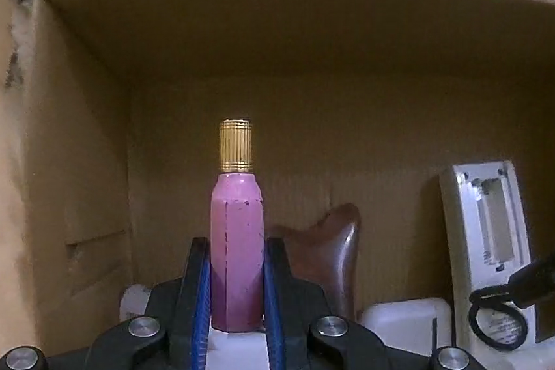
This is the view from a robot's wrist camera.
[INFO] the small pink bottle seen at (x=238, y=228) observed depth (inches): 4
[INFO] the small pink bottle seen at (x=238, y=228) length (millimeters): 63
